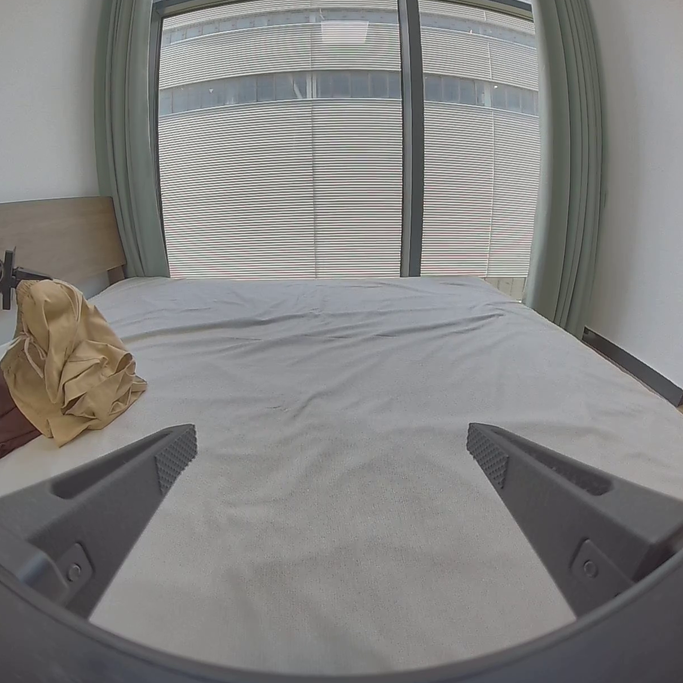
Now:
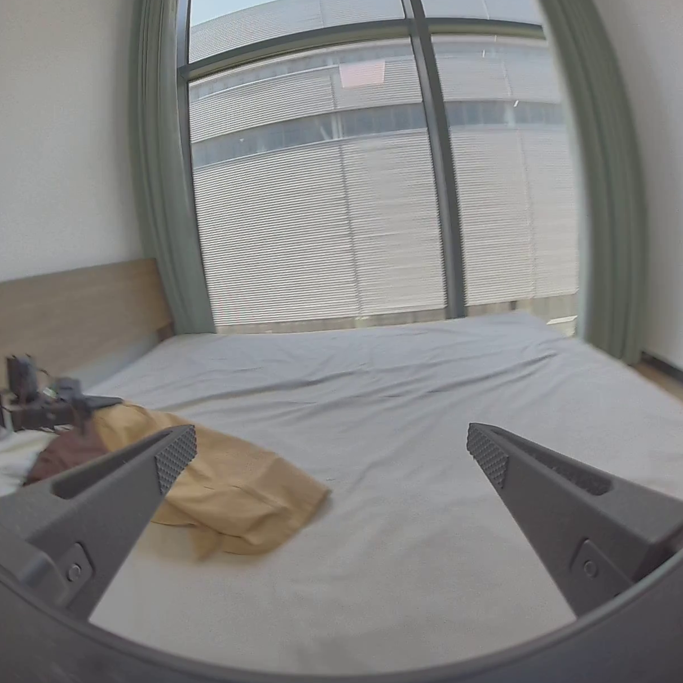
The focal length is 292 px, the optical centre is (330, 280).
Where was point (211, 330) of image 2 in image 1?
[164, 274]
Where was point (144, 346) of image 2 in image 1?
[94, 287]
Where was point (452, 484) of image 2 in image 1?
[393, 416]
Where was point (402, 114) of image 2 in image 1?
[379, 81]
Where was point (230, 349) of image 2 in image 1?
[182, 291]
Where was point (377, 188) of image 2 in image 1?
[344, 147]
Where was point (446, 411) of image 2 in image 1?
[393, 352]
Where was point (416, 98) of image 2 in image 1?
[395, 66]
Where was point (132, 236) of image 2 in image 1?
[89, 172]
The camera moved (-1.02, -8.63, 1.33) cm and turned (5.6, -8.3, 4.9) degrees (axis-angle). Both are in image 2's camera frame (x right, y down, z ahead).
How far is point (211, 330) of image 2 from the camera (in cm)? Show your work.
Same point in image 1: (164, 274)
Lens distortion: too large to triangulate
Depth: about 161.2 cm
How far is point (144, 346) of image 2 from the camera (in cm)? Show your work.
Same point in image 1: (94, 287)
Lens distortion: too large to triangulate
Depth: about 137.9 cm
